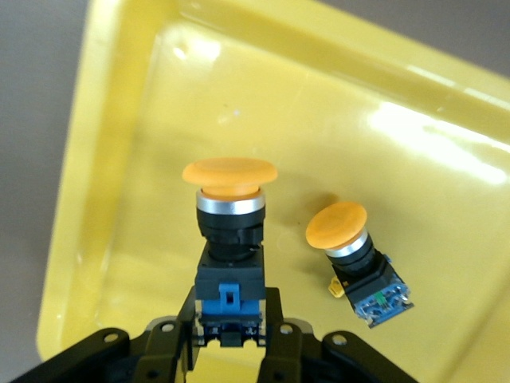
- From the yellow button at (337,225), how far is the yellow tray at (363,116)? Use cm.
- ~6.8 cm
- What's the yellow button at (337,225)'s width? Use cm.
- ~3.5 cm
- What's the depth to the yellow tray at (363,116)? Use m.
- ~0.187 m
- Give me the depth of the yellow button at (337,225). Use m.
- ~0.181 m
